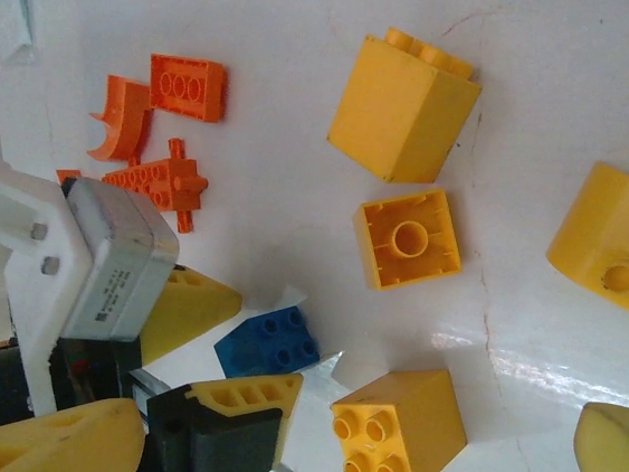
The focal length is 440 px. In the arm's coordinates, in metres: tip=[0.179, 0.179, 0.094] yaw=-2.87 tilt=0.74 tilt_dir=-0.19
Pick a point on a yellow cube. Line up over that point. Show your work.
Yellow cube: at (400, 426)
Spot straight below the gripper: (508, 330)
Gap right in the picture ≈ -0.022 m
Gap up in the picture ≈ -0.029 m
Picture right, in the arm's axes = (cos(yaw), sin(yaw)) = (cos(-2.87), sin(-2.87)) = (-0.963, -0.268)
Picture up, in the arm's axes = (-sin(yaw), cos(yaw)) = (0.268, -0.963)
Move = gap right · picture right + gap up · picture up = -0.022 · (-0.963, -0.268) + (-0.029) · (0.268, -0.963) = (0.013, 0.034) m
New position = tip + move = (0.179, 0.179) + (0.013, 0.034) = (0.192, 0.213) m
Distance to move = √(0.013² + 0.034²) = 0.036 m
Lined up already (within 0.02 m)? 0.036 ≥ 0.02, so no
